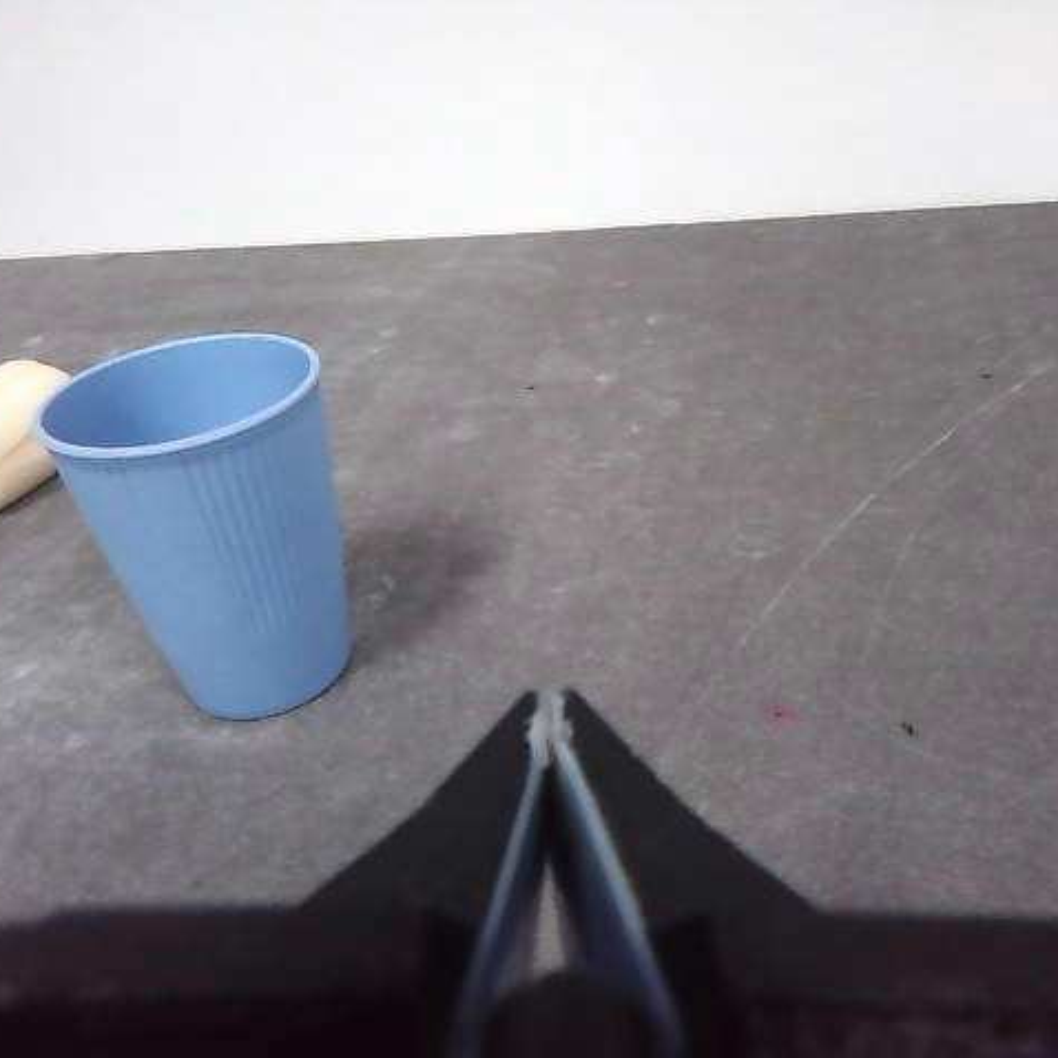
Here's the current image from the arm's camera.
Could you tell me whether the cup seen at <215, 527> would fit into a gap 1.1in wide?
no

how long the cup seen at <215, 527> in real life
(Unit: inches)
close to 4.7in

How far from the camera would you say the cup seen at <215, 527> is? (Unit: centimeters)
It's roughly 26.6cm from the lens.

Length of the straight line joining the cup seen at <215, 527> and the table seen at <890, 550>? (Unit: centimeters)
Just about 23.4cm.

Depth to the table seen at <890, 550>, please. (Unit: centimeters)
The camera is 36.3cm from the table seen at <890, 550>.

